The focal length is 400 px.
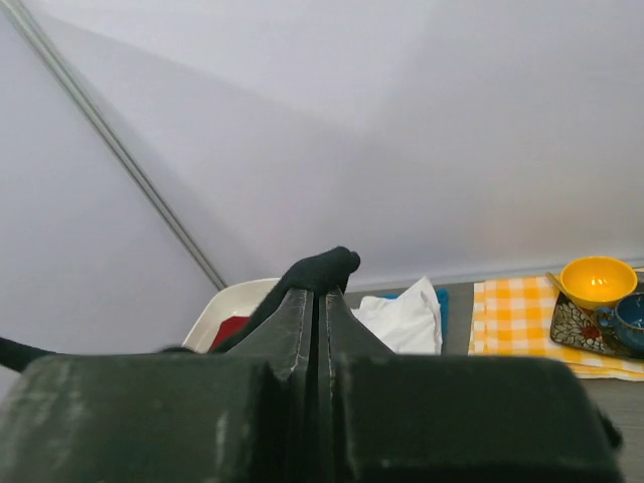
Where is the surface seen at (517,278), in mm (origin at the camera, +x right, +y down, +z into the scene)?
(404, 78, 816)

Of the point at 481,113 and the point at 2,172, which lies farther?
the point at 2,172

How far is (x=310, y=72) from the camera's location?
29.10 inches

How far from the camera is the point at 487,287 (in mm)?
832

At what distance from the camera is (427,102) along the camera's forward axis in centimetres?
70.4

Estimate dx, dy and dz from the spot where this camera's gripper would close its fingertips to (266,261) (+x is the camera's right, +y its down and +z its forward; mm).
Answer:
(-161, 39, 976)

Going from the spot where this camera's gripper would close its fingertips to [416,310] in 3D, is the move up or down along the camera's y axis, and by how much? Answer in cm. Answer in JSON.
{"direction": "down", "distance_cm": 12.4}

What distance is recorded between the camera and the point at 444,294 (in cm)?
87.6

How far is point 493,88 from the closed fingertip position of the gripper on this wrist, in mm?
642

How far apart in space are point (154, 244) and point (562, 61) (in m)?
1.000

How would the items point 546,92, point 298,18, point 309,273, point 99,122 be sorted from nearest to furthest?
point 309,273 < point 546,92 < point 298,18 < point 99,122

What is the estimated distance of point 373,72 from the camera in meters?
0.702

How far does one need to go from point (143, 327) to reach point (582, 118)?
1.057 meters

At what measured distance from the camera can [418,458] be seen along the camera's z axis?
0.029 meters

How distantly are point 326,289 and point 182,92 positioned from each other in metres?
0.858

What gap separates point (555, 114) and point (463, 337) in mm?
438

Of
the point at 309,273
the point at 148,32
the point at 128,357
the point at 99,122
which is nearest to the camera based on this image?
the point at 128,357

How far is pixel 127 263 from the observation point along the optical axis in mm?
999

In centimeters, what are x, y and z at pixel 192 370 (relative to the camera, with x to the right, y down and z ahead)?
(-1.1, 1.1, 3.3)

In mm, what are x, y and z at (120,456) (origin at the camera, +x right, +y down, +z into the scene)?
(-15, 16, 29)

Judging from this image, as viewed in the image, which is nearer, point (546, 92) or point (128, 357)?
point (128, 357)

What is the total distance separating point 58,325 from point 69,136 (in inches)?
17.06

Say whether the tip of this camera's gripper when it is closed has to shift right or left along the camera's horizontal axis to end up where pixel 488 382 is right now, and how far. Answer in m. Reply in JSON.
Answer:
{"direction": "right", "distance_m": 0.017}

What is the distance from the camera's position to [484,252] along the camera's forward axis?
2.844 ft

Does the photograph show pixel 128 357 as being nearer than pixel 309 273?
Yes

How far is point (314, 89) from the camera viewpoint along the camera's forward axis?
75.6 centimetres

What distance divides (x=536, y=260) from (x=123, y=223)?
98.7 centimetres
